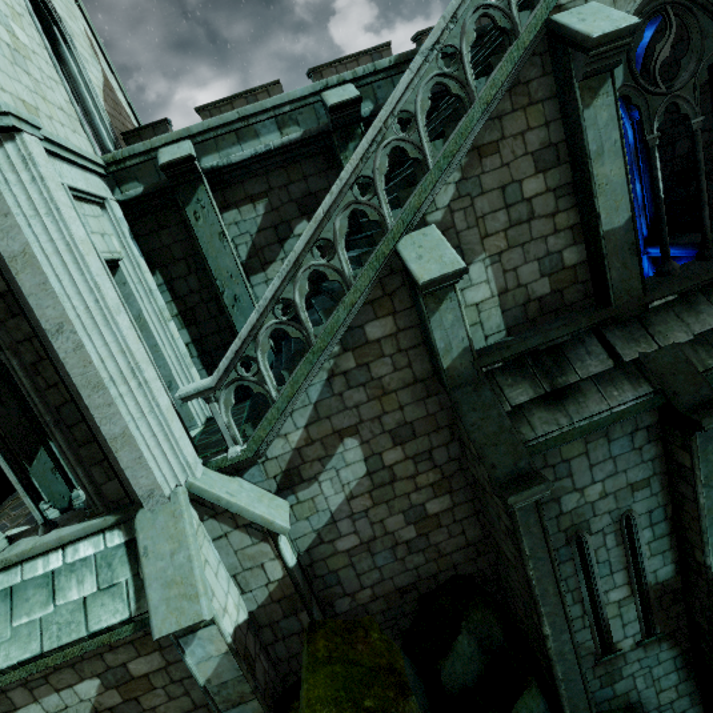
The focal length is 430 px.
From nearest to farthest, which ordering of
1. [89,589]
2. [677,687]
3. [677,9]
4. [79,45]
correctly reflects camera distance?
[89,589] → [677,9] → [677,687] → [79,45]

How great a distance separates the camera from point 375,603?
8484 millimetres

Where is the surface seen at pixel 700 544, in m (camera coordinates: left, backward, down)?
(-5.87, -7.44, 3.21)

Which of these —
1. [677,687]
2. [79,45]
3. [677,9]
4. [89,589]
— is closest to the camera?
[89,589]

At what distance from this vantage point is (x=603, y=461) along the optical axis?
289 inches

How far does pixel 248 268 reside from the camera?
9.01 meters

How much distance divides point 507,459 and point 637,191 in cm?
769

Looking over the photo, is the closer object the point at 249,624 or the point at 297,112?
the point at 249,624

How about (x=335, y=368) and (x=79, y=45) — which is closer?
(x=335, y=368)

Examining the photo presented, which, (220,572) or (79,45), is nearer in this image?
(220,572)

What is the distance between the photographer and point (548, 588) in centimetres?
707

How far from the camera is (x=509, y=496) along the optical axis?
616cm

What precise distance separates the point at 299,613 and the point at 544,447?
16.6 feet

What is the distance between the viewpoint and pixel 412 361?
24.4 ft

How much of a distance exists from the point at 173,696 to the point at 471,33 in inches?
434

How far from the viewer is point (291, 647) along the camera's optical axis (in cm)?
754

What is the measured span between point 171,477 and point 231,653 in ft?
8.89

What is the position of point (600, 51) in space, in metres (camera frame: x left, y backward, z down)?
(-3.33, -5.96, -4.18)

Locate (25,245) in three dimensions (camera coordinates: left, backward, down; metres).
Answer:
(4.07, -5.15, -1.36)

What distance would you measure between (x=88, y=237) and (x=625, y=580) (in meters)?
11.0

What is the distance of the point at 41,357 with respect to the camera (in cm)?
582

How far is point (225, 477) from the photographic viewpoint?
7.11m

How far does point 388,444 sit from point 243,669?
4067mm
